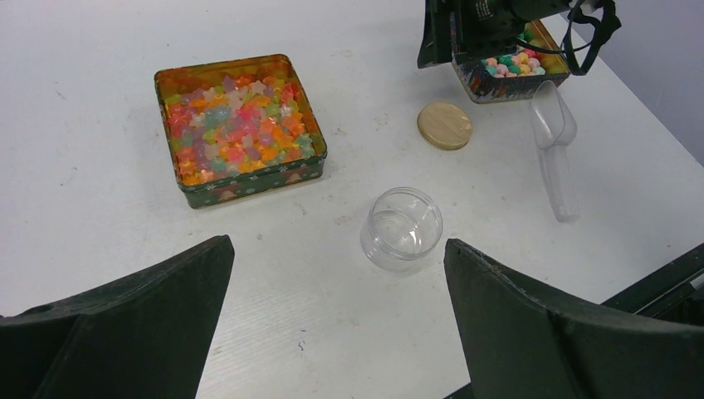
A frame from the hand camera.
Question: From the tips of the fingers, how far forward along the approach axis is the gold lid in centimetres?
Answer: 35.7

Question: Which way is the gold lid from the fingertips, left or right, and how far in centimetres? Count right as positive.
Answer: 14.1

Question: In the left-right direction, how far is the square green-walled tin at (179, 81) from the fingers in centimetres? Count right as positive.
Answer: -21.5

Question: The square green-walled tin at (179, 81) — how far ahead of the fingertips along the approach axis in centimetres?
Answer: 32.3

